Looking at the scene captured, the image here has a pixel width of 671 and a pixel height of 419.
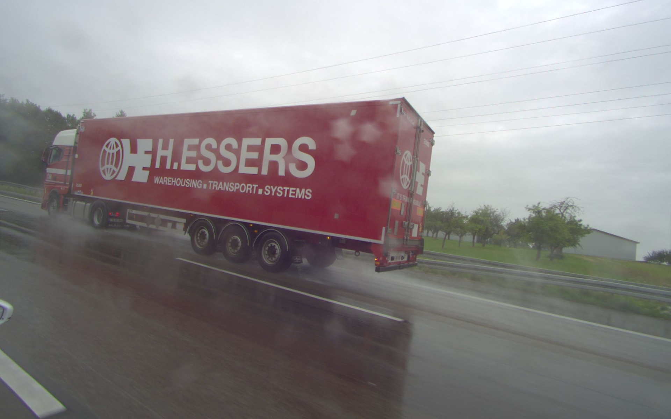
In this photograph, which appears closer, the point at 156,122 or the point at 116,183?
the point at 156,122

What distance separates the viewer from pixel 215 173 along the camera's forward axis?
9650mm

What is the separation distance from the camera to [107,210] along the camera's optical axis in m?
12.3

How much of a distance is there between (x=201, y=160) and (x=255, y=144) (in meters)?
2.08

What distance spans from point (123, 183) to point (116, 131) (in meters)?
1.96

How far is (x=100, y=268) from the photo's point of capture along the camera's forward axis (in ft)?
38.5

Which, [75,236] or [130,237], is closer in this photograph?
[75,236]

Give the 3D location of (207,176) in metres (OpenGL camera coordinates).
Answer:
(-3.66, 1.15, -9.75)

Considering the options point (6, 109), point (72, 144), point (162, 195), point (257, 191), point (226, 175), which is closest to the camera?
point (257, 191)

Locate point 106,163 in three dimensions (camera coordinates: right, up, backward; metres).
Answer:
(-8.42, 1.95, -12.59)

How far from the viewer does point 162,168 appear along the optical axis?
10830 mm

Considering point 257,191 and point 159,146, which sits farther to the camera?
point 159,146

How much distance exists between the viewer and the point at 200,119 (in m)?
10.1

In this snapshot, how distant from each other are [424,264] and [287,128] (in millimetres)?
4462

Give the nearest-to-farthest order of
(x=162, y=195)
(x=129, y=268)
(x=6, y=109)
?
(x=162, y=195) < (x=129, y=268) < (x=6, y=109)

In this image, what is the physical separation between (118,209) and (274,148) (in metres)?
6.35

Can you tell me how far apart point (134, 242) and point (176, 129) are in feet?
11.5

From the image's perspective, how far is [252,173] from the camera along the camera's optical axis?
29.4ft

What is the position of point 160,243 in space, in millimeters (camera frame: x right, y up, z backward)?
(-5173, -684, -10118)

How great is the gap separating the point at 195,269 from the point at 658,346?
8840 millimetres

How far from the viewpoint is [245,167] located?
9.09m

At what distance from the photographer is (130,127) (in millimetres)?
11958

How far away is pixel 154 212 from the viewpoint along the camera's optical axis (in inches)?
427
